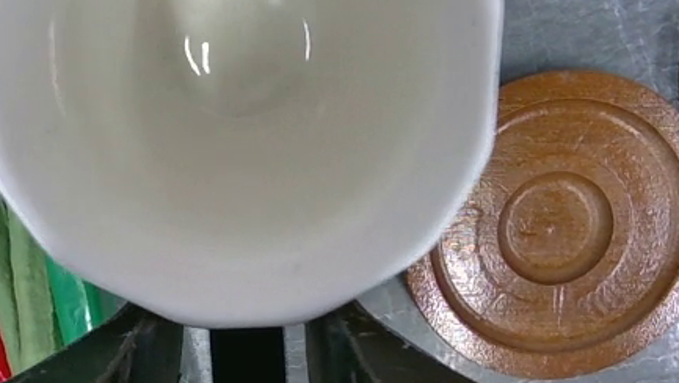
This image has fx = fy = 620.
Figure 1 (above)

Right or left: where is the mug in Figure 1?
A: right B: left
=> B
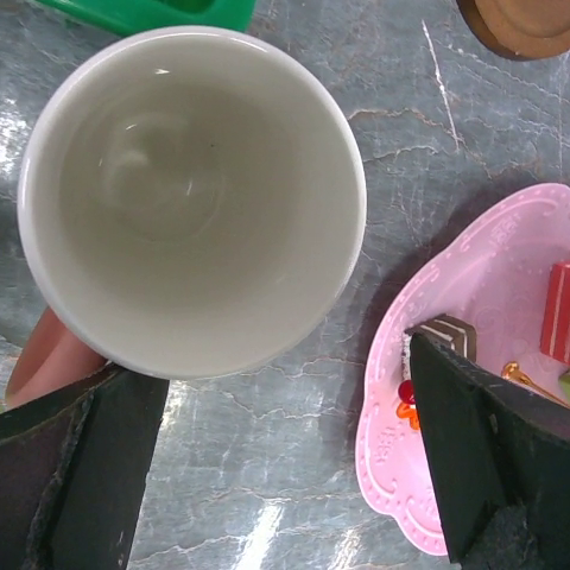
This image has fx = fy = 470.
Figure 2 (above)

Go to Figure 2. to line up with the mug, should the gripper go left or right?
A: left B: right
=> A
